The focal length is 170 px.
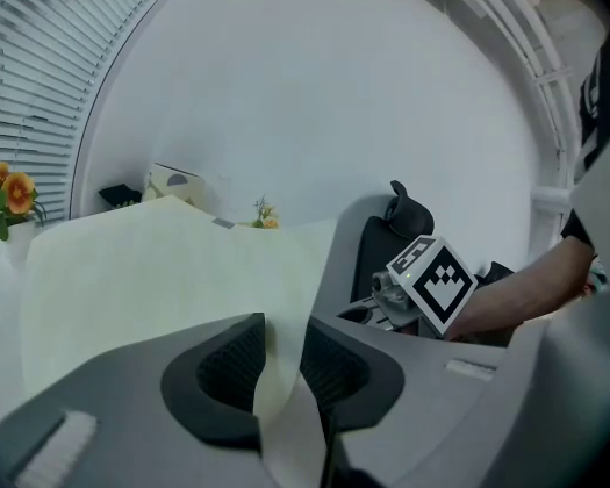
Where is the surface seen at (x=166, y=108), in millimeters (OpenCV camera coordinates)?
(-476, -473, 392)

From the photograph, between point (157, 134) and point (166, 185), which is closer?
point (166, 185)

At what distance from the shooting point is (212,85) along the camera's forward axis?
410 mm

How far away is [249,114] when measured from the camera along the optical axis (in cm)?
47.6

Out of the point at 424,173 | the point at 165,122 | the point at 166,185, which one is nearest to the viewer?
the point at 166,185

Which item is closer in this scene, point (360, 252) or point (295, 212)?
point (360, 252)

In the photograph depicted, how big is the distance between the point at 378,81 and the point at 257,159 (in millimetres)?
591

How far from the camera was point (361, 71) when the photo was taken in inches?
19.46

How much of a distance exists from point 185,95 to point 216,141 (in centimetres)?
22.5

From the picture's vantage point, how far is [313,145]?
1.808 feet

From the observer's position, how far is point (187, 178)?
383 mm

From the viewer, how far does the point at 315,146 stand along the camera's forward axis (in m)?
0.55

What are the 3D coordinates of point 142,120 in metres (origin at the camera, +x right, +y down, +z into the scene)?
(-0.490, -0.374, 0.319)

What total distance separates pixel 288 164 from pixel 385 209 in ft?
1.33

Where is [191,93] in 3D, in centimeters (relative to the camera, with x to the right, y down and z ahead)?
(-38.7, -52.6, 40.3)

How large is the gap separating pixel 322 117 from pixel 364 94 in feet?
0.69

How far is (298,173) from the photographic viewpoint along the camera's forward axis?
1.868 feet

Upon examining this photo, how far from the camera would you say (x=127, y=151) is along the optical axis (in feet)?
1.05

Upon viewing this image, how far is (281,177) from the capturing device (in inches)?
22.14

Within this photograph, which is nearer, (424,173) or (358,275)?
(358,275)

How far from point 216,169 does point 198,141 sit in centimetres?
12.4

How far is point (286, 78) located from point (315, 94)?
0.394 feet

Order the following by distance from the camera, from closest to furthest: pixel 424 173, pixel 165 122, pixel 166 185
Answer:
pixel 166 185, pixel 165 122, pixel 424 173
